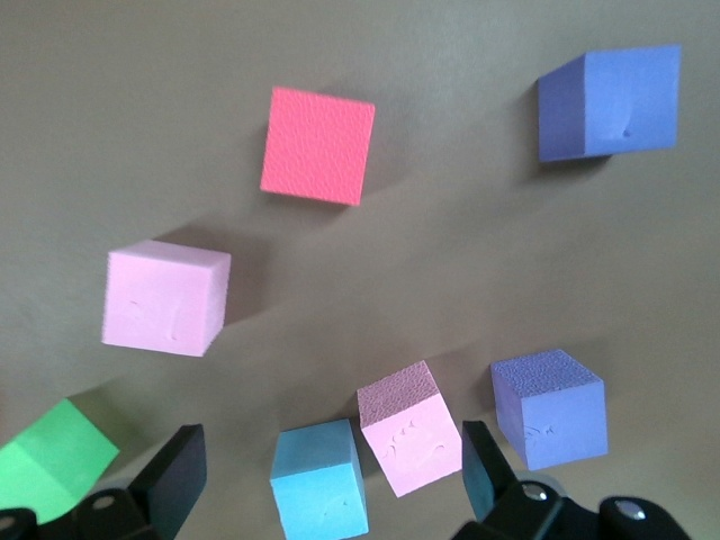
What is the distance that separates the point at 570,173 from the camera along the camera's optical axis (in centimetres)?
33.1

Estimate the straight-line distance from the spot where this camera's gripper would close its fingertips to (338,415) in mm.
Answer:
205

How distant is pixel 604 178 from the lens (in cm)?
33.4

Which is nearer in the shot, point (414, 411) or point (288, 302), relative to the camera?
point (414, 411)

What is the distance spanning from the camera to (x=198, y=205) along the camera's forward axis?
0.32 meters

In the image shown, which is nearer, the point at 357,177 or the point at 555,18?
the point at 357,177

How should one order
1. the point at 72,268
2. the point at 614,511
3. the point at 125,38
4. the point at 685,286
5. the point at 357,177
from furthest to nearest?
the point at 685,286, the point at 72,268, the point at 125,38, the point at 357,177, the point at 614,511

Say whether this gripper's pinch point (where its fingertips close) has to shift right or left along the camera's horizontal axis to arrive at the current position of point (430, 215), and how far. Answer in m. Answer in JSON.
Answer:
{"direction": "right", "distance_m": 0.062}

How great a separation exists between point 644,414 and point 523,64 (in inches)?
12.24

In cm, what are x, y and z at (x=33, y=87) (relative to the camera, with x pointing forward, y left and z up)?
(29.6, 22.6, 12.7)

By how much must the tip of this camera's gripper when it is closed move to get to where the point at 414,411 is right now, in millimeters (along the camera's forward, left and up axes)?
(135, -47, -36)

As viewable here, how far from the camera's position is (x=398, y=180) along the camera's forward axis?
0.32 metres

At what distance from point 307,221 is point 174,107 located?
122 millimetres

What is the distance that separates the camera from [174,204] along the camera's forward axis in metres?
0.32

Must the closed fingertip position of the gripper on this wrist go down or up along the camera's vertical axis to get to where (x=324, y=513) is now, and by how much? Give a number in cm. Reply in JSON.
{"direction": "down", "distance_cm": 11.4}

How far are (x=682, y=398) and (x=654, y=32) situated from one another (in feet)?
0.98

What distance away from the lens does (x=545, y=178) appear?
13.02 inches

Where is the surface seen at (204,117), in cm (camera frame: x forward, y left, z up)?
(30.6, 11.2, 10.9)

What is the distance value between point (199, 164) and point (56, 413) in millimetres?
213

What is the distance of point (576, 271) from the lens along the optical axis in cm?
34.7

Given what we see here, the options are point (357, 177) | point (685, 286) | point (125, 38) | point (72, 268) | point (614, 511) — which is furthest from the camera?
point (685, 286)

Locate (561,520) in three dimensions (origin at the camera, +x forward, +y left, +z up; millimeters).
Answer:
(97, -45, -56)

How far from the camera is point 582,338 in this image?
0.36 metres

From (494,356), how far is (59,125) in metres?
0.37

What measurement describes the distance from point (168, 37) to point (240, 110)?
0.07m

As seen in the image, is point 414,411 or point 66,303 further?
point 66,303

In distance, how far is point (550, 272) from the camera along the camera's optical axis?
13.62 inches
